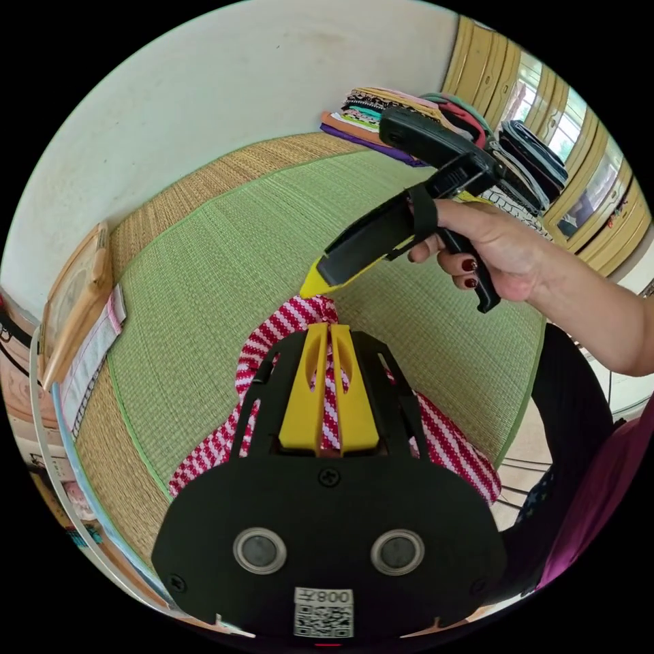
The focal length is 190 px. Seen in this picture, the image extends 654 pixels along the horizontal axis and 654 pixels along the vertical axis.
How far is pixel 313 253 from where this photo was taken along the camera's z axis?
32.5 centimetres

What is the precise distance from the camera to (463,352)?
27.6 centimetres

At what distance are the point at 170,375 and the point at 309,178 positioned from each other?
549 millimetres

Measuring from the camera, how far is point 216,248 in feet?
1.043

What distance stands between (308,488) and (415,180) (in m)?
0.766

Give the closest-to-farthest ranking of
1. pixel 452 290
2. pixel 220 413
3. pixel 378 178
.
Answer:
pixel 220 413 < pixel 452 290 < pixel 378 178

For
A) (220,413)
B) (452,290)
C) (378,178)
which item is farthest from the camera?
(378,178)

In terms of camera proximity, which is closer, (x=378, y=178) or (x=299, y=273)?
(x=299, y=273)

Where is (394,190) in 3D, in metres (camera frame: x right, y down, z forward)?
(0.184, -0.398, 0.432)

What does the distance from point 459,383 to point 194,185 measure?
0.822 meters

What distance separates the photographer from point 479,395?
0.820 feet

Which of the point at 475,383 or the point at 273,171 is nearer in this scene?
the point at 475,383

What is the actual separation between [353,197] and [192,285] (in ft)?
1.336

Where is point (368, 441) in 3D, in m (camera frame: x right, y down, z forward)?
(0.015, 0.039, 0.063)

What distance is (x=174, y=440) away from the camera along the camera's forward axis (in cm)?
20.1

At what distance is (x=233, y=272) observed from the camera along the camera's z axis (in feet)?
0.987

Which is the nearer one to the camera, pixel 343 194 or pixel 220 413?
pixel 220 413

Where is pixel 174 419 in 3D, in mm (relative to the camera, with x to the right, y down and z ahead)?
(-227, 128, 212)

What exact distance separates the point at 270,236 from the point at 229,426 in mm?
327

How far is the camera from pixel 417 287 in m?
0.315

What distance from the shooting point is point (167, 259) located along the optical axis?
30.2 cm

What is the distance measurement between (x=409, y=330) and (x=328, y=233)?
0.776 ft

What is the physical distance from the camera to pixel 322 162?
0.459 m
